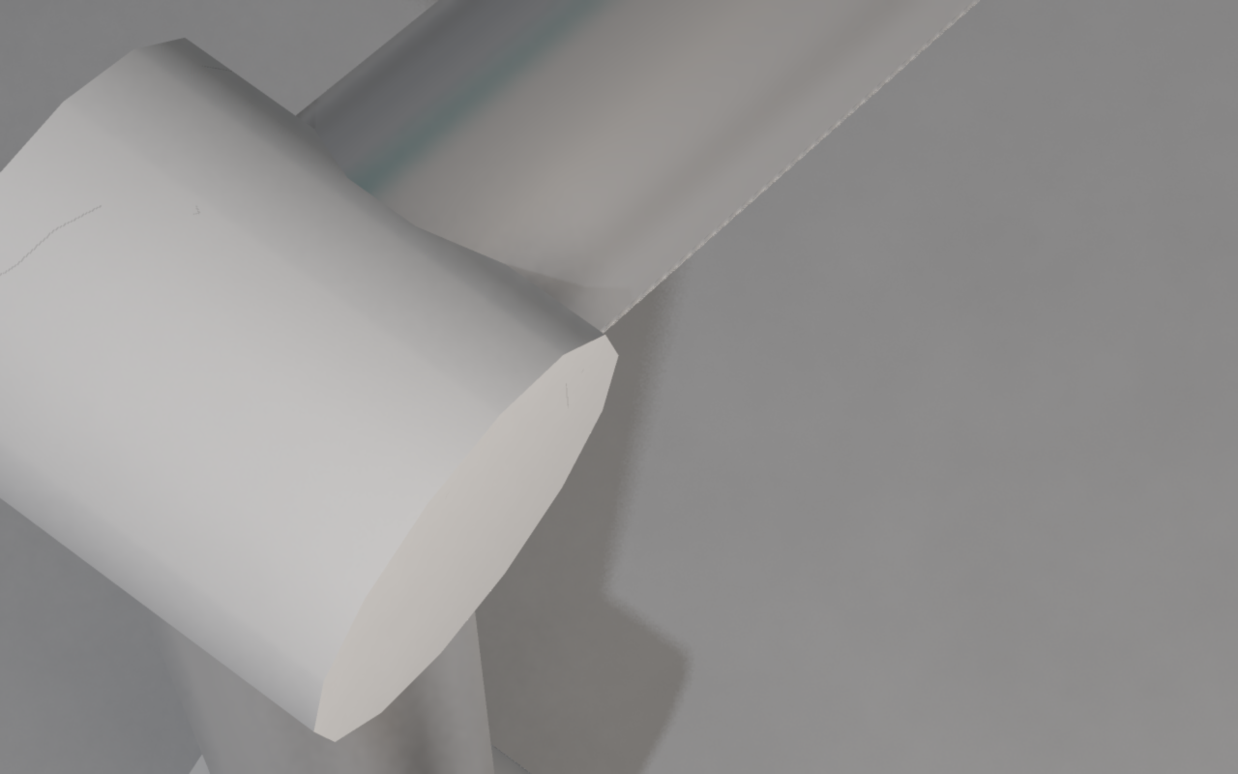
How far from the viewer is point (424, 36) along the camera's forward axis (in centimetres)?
77.7

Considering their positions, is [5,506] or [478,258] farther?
[5,506]

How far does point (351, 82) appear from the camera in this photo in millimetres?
776

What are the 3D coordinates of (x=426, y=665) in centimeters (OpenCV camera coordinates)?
(-3.9, 5.6, 78.9)

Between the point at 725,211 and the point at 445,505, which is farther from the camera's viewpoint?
the point at 725,211

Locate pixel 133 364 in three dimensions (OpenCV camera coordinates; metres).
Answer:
(-0.089, -0.004, 0.721)

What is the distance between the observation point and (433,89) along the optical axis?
76.2 cm

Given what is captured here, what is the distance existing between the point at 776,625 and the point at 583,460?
0.092 meters

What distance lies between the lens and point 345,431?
2.334 feet

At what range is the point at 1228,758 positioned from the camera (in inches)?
54.35

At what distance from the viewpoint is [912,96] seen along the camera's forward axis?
57.89 inches

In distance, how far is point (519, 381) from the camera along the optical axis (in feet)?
2.361

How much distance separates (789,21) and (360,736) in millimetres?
202

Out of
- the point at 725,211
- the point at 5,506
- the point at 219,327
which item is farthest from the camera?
the point at 5,506

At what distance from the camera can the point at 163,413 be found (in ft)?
2.359

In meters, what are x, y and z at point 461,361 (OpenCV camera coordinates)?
(-0.029, -0.005, 0.719)

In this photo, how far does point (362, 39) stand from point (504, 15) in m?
0.705

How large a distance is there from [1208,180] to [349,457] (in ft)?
2.630

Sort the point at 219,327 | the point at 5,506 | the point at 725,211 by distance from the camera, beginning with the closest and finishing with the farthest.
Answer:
the point at 219,327 → the point at 725,211 → the point at 5,506

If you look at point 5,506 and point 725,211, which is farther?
point 5,506

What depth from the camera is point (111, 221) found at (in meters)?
0.725

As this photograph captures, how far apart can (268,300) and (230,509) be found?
0.039m

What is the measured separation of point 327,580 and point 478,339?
0.173ft
